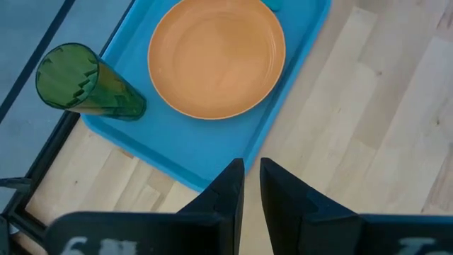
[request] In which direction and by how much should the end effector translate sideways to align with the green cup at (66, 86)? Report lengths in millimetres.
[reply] left 246 mm
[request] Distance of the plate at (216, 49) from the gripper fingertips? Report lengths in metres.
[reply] 0.369 m
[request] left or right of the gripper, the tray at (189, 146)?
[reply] left
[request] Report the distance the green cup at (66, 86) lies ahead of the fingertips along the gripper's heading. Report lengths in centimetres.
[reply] 23.4 cm
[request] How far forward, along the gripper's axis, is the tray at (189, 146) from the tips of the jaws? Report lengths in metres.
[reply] 0.287 m
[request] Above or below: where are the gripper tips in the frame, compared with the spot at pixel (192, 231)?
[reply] above
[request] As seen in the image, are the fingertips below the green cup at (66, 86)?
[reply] yes
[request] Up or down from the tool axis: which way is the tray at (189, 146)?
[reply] down
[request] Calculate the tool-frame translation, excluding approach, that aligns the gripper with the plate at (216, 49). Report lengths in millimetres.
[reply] left 35 mm and up 51 mm
